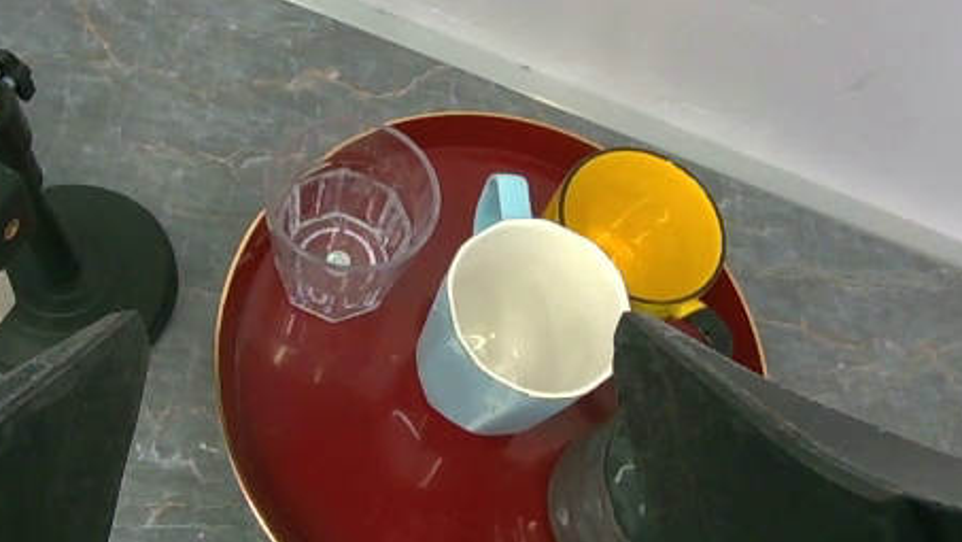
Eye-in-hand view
**The yellow cup at (642, 230) or the pale blue cup at (521, 326) — which is the hand nearer to?**
The pale blue cup is nearer.

